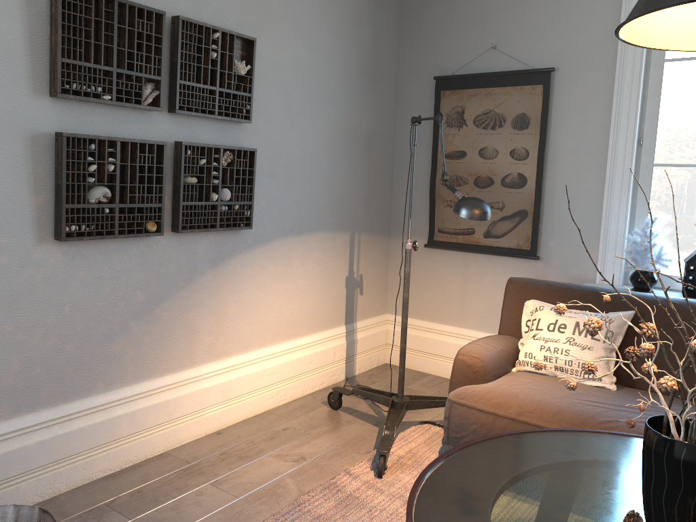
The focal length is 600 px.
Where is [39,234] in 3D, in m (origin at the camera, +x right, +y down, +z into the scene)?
(-1.18, -0.09, 2.30)

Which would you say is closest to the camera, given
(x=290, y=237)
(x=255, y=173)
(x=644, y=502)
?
(x=644, y=502)

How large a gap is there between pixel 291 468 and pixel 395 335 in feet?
5.71

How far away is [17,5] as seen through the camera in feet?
7.05

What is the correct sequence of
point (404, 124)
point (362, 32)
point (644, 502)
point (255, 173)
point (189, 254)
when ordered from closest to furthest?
point (644, 502), point (189, 254), point (255, 173), point (362, 32), point (404, 124)

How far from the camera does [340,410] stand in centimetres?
344

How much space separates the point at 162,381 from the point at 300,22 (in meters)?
2.04

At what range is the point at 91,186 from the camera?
243 cm

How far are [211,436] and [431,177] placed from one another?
7.09ft

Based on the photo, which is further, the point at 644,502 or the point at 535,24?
the point at 535,24

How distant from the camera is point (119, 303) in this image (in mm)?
2610

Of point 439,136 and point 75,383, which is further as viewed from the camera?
point 439,136

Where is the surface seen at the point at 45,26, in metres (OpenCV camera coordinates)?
(-1.12, -0.86, 2.24)

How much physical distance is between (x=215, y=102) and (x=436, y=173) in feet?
5.59

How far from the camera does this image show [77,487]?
2.49m

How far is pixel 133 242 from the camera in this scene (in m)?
2.63

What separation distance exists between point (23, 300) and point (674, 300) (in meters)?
2.78

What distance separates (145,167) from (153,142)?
0.11 meters

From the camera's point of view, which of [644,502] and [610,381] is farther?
[610,381]

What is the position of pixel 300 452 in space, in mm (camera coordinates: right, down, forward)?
(-230, 938, 2896)

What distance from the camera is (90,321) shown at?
2510 mm

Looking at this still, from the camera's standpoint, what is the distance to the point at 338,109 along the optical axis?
3.69m

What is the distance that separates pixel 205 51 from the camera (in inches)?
110
